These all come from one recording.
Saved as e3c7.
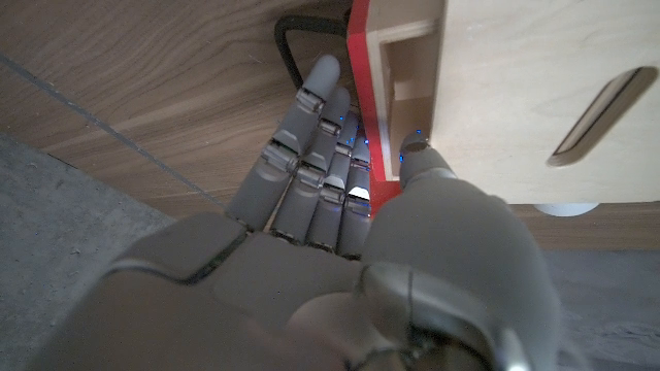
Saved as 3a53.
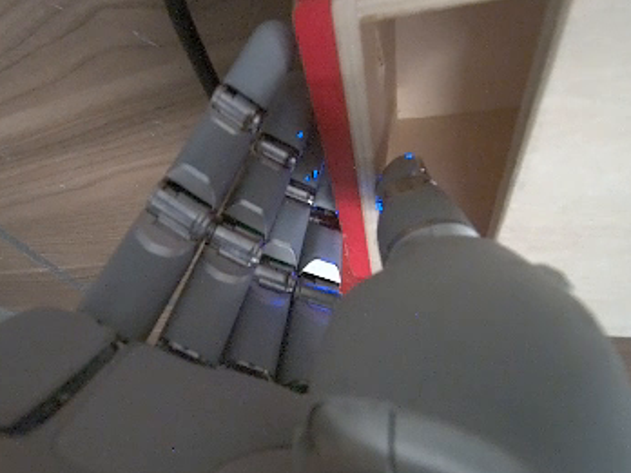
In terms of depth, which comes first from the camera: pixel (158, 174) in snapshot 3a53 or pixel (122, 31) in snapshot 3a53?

That's pixel (122, 31) in snapshot 3a53.

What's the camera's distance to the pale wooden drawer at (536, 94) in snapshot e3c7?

It's about 10.8cm away.

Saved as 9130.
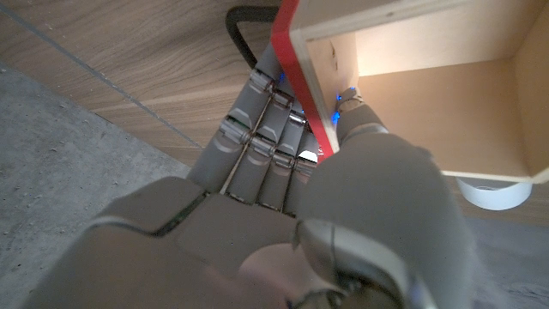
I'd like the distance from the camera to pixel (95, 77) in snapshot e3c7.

Around 27.1cm.

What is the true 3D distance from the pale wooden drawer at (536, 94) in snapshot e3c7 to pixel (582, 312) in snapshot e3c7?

55.8cm

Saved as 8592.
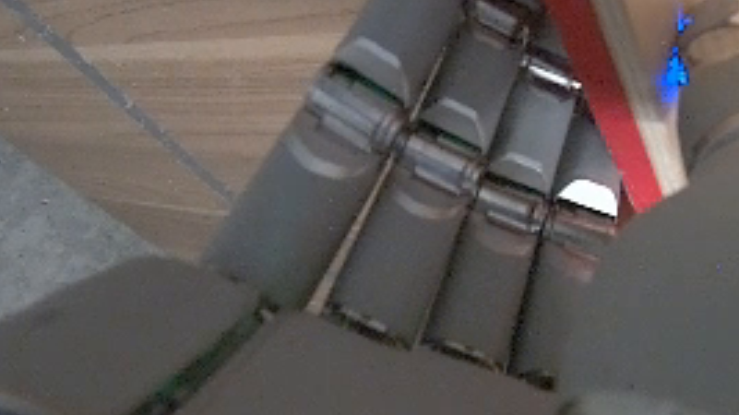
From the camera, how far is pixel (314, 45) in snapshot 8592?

Approximately 30.4cm.

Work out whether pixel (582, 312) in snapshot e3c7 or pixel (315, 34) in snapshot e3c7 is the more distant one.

pixel (582, 312) in snapshot e3c7

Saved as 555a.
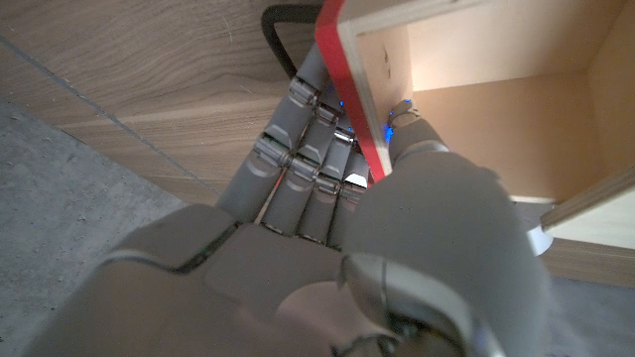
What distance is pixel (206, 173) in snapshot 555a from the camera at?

Maybe 46.9cm.

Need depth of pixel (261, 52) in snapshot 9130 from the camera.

21.7cm, roughly.

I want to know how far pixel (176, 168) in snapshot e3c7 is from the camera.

I'd estimate 42.1cm.

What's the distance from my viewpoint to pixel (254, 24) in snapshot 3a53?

Estimated at 20.4cm.

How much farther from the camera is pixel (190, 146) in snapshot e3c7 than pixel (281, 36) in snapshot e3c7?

Pixel (190, 146) in snapshot e3c7 is farther by 15.8cm.

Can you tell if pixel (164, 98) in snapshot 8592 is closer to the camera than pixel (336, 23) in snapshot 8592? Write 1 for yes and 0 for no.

0

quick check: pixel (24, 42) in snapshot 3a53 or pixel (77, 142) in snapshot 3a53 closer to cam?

That would be pixel (24, 42) in snapshot 3a53.

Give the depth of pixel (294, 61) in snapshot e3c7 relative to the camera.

The camera is 22.3cm from pixel (294, 61) in snapshot e3c7.

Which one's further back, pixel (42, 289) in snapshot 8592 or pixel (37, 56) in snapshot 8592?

The farther one is pixel (42, 289) in snapshot 8592.

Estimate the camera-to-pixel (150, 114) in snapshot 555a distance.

Approximately 33.1cm.

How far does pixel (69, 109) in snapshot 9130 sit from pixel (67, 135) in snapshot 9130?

It comes to 5.8cm.

